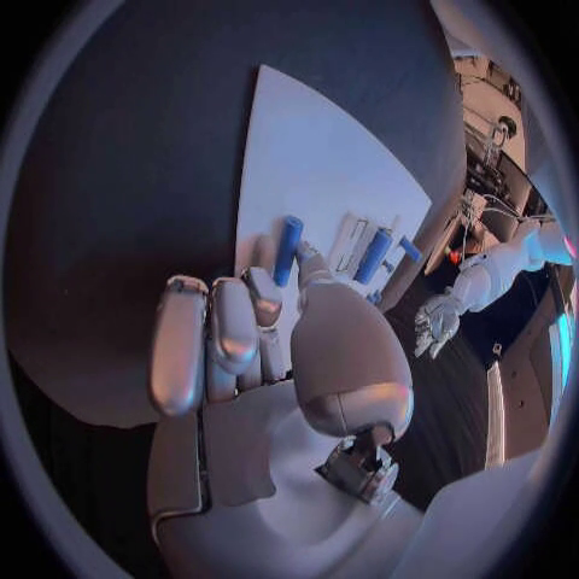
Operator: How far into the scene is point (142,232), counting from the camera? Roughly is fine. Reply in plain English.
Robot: 74mm, roughly.
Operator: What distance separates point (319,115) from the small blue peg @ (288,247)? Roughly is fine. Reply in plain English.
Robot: That's roughly 81mm.
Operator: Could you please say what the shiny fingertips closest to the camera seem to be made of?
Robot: They seem to be made of metal or a metallic-looking plastic.
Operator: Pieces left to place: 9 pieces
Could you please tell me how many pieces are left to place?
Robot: There are 9 pieces left to place.
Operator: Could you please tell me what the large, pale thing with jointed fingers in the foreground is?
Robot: It is a robotic hand.
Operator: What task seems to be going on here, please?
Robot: The robot seems to be handling blue cylindrical pieces on a white board.
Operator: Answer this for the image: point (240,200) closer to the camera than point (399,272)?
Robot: Yes.
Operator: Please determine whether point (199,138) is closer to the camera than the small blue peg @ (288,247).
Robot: Yes.
